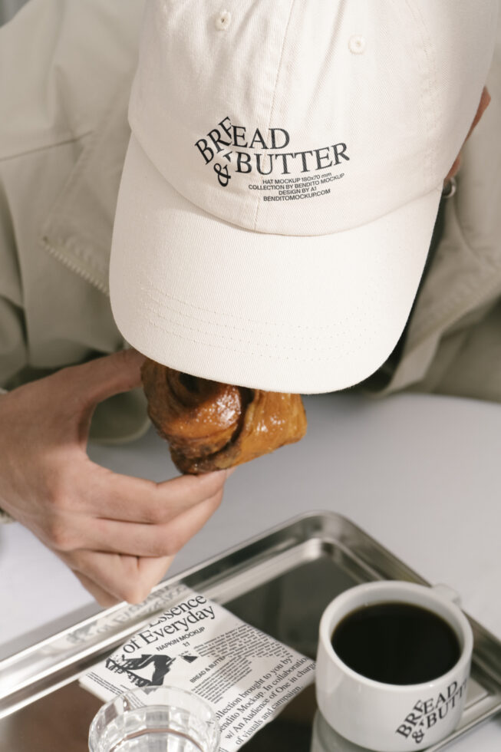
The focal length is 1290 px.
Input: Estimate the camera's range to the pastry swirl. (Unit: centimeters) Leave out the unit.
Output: 72.4
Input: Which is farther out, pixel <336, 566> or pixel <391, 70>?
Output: pixel <336, 566>
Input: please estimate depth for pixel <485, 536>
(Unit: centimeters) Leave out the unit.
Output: 82.4
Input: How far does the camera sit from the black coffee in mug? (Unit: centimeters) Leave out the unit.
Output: 68.8
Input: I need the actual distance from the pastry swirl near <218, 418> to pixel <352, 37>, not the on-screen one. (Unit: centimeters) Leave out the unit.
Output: 22.0
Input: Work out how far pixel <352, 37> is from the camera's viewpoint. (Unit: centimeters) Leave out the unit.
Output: 63.8
